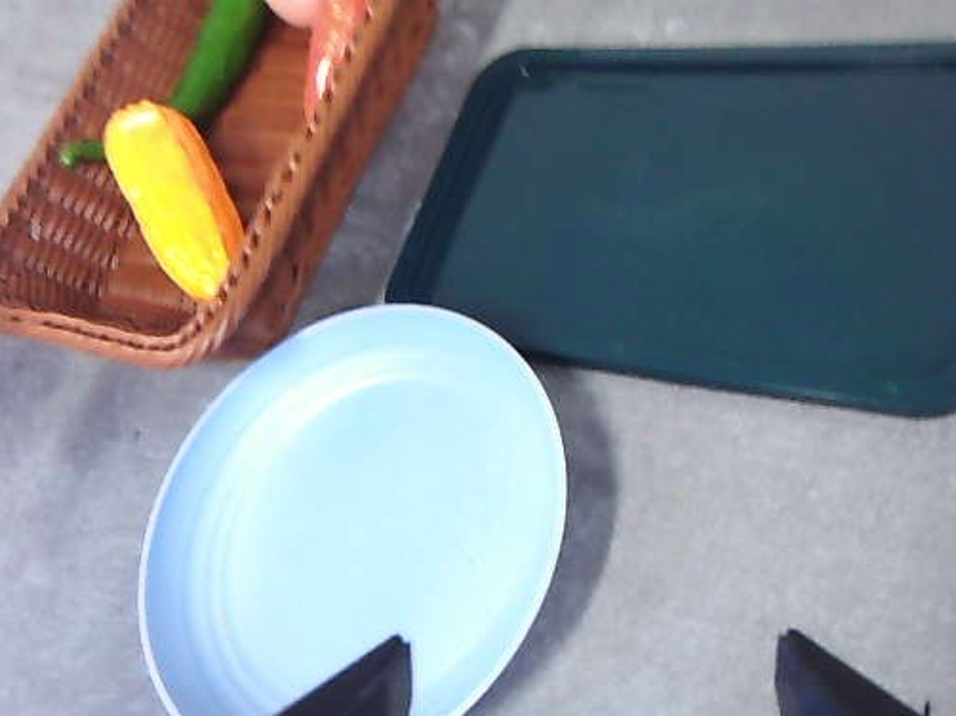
is the yellow-orange corn left of the jaws
(Y/N)
Y
is the blue plate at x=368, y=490 left of the jaws
(Y/N)
Y
Along the gripper's pointing direction, how far is the fingertip plane from the yellow-orange corn (cm)? Number only.
34.5
Along the gripper's forward direction, how far do the fingertips have left to the blue plate (cm)? Number only.
24.4
